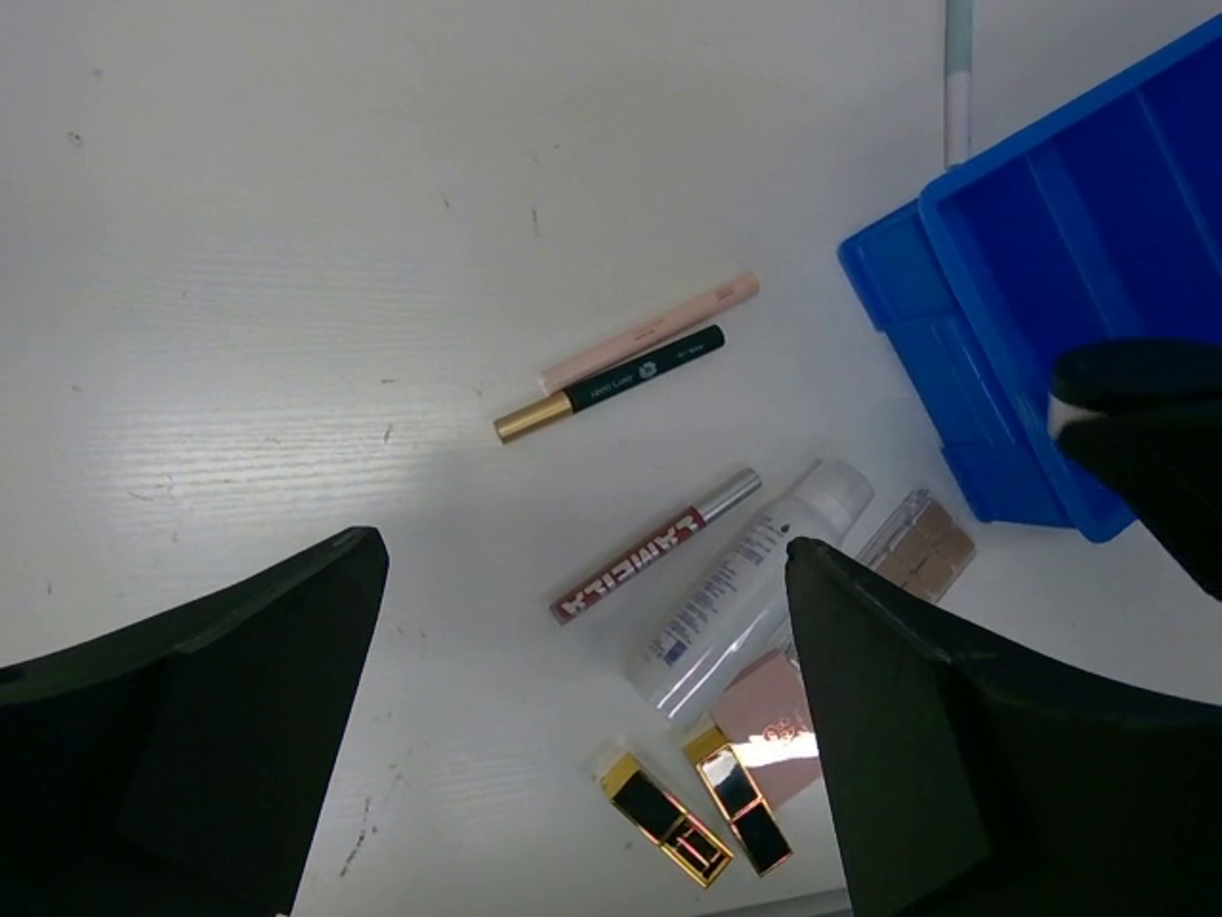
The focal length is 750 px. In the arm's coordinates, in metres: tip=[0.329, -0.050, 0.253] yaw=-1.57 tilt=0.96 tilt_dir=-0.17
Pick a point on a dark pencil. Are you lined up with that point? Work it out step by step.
Dark pencil: pixel (611, 383)
Going straight down, the gripper lands at: (490, 523)
Gap right in the picture ≈ 0.060 m
Gap up in the picture ≈ 0.072 m
Picture right, in the arm's axes = (cos(yaw), sin(yaw)) = (cos(-1.57), sin(-1.57)) = (0.001, -1.000)
Picture up, in the arm's axes = (-sin(yaw), cos(yaw)) = (1.000, 0.001)
Move = gap right * picture right + gap up * picture up = 0.060 * (0.001, -1.000) + 0.072 * (1.000, 0.001) = (0.072, -0.060) m
New position = tip + move = (0.329, -0.050) + (0.072, -0.060) = (0.401, -0.110) m
Length of the move = sqrt(0.072^2 + (-0.060)^2) = 0.094 m
Lined up (within 0.02 m)? 0.094 >= 0.02, so no
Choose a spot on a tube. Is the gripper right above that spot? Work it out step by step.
Tube: pixel (755, 575)
Going straight down, the gripper lands at: (490, 523)
Gap right in the picture ≈ 0.129 m
Gap up in the picture ≈ -0.026 m
Picture right, in the arm's axes = (cos(yaw), sin(yaw)) = (cos(-1.57), sin(-1.57)) = (0.001, -1.000)
Picture up, in the arm's axes = (-sin(yaw), cos(yaw)) = (1.000, 0.001)
Move = gap right * picture right + gap up * picture up = 0.129 * (0.001, -1.000) + (-0.026) * (1.000, 0.001) = (-0.026, -0.129) m
New position = tip + move = (0.329, -0.050) + (-0.026, -0.129) = (0.303, -0.179) m
Length of the move = sqrt((-0.026)^2 + (-0.129)^2) = 0.132 m
Lined up (within 0.02 m)? 0.132 >= 0.02, so no
